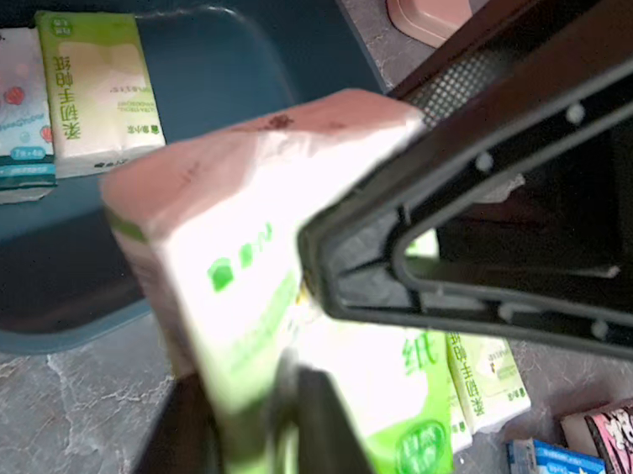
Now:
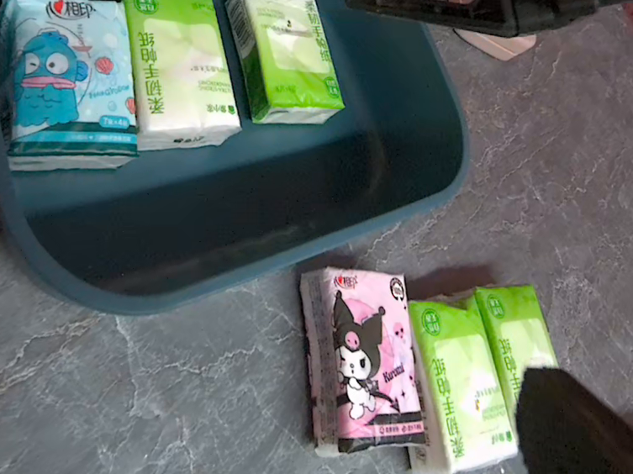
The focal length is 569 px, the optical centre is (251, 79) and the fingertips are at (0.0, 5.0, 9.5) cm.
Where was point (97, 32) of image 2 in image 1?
[8, 62]
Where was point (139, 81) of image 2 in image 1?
[54, 107]
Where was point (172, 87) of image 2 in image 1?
[90, 111]
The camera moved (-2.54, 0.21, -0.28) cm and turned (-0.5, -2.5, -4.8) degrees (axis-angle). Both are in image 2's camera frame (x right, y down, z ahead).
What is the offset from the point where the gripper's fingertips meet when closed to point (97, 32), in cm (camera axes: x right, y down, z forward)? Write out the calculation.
Match in image 1: (8, 62)
Lens distortion: small
With the camera's turn undone = (8, 62) rotated by (0.5, 2.5, 4.8) degrees = (39, 38)
Shift in x = 39 - 97 = -58 px
Pixels from centre = 39 - 251 = -212 px
Depth = (focal length * move right - pixels from centre * move ahead) / shift = (569 * (-2.54) - (-212) * (-0.28)) / (-58) = (-1445.26 - 59.36) / (-58) = -1504.62 / (-58) = 25.9 cm
Right of the camera: about -7.0 cm
Down from the camera: about -2.0 cm
Offset = (right, down, depth) - fingertips = (-7.0, -2.0, 25.9) - (0.0, 5.0, 9.5) = (-7.0, -7.0, 16.4) cm
Between the fingers? no
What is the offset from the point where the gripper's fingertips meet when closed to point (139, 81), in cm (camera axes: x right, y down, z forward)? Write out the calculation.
Match in image 1: (54, 107)
Lens distortion: small
With the camera's turn undone = (54, 107) rotated by (0.5, 2.5, 4.8) degrees = (80, 86)
Shift in x = 80 - 139 = -59 px
Pixels from centre = 80 - 251 = -171 px
Depth = (focal length * move right - pixels from centre * move ahead) / shift = (569 * (-2.54) - (-171) * (-0.28)) / (-59) = (-1445.26 - 47.88) / (-59) = -1493.14 / (-59) = 25.3 cm
Right of the camera = (x - centre x) * depth / focal length = (139 - 251) * 25.3 / 569 = -5.0 cm
Down from the camera = (y - centre y) * depth / focal length = (81 - 79) * 25.3 / 569 = 0.1 cm
Offset = (right, down, depth) - fingertips = (-5.0, 0.1, 25.3) - (0.0, 5.0, 9.5) = (-5.0, -4.9, 15.8) cm
Between the fingers? no
